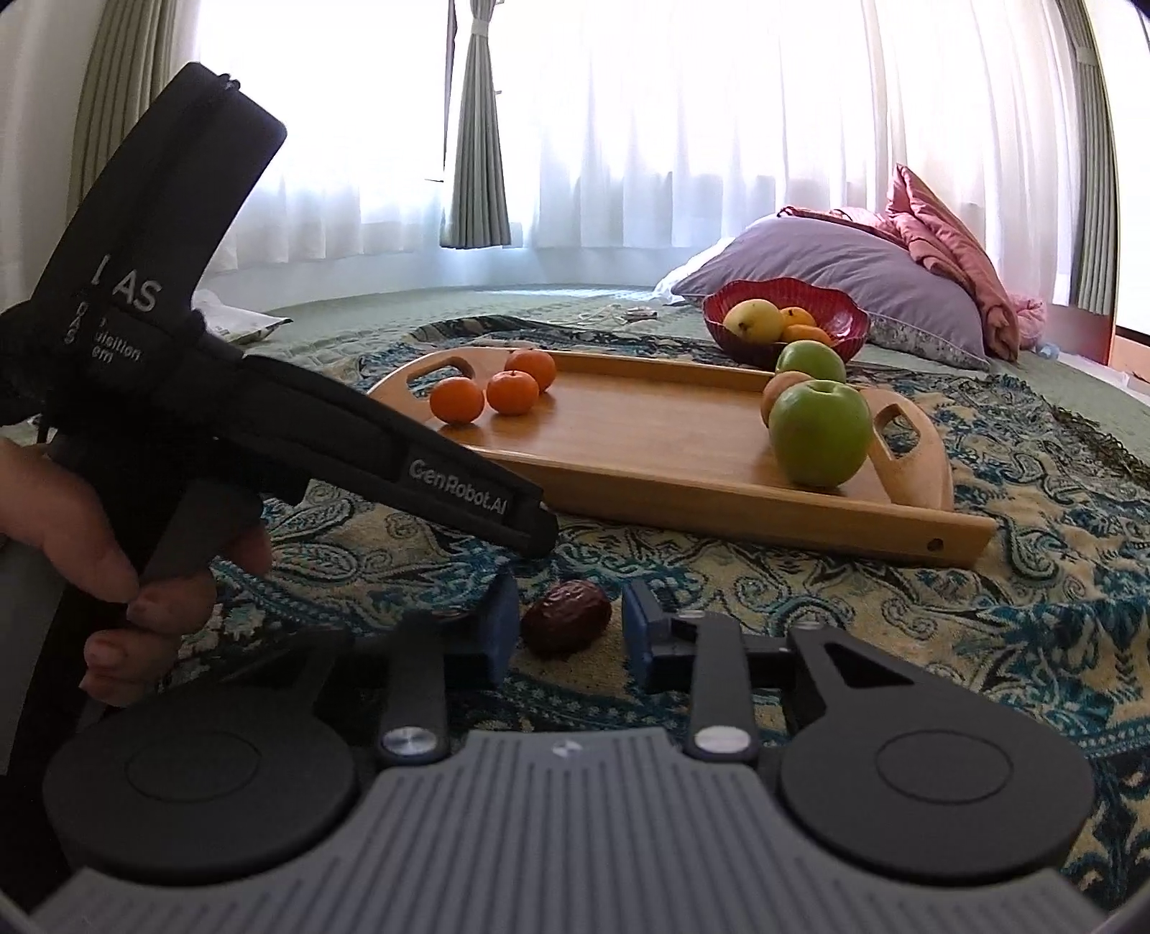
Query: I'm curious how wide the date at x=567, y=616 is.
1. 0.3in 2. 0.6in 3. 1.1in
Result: 3
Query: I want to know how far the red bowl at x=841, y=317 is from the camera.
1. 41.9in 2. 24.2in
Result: 2
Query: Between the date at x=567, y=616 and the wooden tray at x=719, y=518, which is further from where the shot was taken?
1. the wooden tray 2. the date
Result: 1
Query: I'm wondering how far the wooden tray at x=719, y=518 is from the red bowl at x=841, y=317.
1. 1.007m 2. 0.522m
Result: 2
